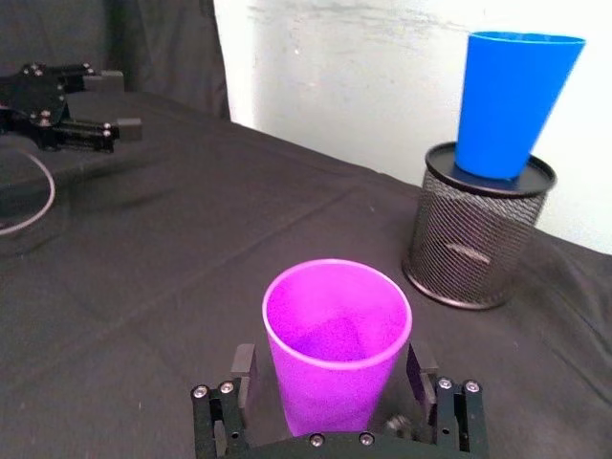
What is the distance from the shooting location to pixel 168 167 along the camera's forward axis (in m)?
0.471

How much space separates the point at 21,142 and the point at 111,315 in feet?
1.317

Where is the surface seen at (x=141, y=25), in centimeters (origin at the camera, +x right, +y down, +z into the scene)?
(-34.2, -42.7, 77.7)

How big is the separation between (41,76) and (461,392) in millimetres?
385

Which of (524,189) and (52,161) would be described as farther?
(52,161)

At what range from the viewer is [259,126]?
1022mm

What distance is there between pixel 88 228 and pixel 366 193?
0.937 feet

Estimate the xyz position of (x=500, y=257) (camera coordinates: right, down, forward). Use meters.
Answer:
(0.133, 0.019, 0.254)

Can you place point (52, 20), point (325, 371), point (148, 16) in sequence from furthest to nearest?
1. point (148, 16)
2. point (52, 20)
3. point (325, 371)

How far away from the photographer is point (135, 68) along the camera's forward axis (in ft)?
2.636

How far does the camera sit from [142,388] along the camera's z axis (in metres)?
0.216

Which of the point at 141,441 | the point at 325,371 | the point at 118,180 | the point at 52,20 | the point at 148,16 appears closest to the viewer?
the point at 325,371

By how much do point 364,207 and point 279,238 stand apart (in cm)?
10.6

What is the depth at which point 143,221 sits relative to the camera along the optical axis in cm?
36.6

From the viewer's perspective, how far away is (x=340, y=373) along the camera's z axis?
0.135 m

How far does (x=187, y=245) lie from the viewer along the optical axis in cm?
33.7

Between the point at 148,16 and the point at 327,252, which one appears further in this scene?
the point at 148,16

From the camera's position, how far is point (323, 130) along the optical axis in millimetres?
881

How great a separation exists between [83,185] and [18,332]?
8.68 inches

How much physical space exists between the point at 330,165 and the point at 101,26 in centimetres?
57.8

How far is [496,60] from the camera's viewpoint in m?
0.209

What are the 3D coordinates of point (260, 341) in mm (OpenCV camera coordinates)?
(-30, 74, 249)

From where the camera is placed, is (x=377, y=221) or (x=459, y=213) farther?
(x=377, y=221)
